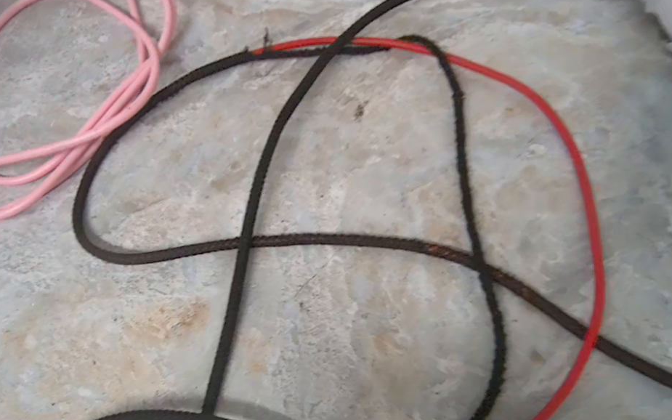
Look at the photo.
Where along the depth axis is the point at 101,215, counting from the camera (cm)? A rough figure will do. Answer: 22 cm
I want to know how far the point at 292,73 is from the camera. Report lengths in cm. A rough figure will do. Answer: 25 cm
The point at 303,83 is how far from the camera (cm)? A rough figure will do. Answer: 23 cm
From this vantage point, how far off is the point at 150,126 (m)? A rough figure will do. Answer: 0.24 m
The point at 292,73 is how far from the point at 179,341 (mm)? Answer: 131 mm
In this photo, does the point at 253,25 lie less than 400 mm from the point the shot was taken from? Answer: yes
